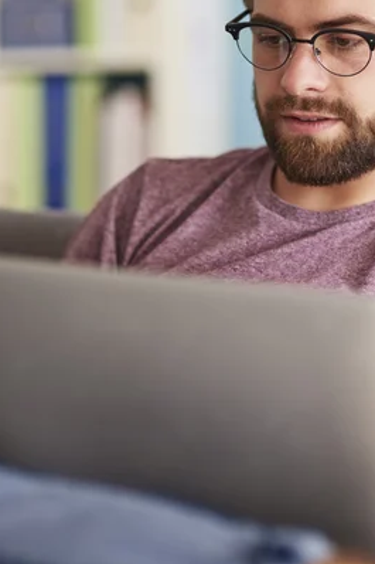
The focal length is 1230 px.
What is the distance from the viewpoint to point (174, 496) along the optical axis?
2.50ft

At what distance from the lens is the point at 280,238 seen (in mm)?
1363

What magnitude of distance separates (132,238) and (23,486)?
75cm

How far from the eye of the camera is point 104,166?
3010 mm

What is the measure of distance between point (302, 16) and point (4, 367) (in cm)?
66

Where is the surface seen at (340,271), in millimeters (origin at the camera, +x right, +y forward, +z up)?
(161, 1294, 11)

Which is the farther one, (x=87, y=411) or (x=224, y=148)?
(x=224, y=148)

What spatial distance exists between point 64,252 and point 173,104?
4.68ft

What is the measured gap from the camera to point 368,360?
70 centimetres

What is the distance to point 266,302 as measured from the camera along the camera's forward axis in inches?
27.9

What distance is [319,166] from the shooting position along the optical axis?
1.34 metres

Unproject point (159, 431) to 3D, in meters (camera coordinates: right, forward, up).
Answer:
(-0.02, 0.76, -0.09)

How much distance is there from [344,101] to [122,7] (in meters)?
1.76

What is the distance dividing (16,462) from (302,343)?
0.23 m

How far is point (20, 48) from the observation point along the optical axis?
306 cm

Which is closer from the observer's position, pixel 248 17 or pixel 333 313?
pixel 333 313

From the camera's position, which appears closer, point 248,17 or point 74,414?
point 74,414

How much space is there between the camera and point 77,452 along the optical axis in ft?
2.58

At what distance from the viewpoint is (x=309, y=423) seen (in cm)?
71

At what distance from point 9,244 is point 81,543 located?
1.01m

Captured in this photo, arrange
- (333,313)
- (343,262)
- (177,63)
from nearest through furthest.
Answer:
1. (333,313)
2. (343,262)
3. (177,63)

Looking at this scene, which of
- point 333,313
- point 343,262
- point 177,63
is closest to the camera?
point 333,313

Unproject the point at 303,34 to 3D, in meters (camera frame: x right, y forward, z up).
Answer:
(0.13, 1.32, 0.27)
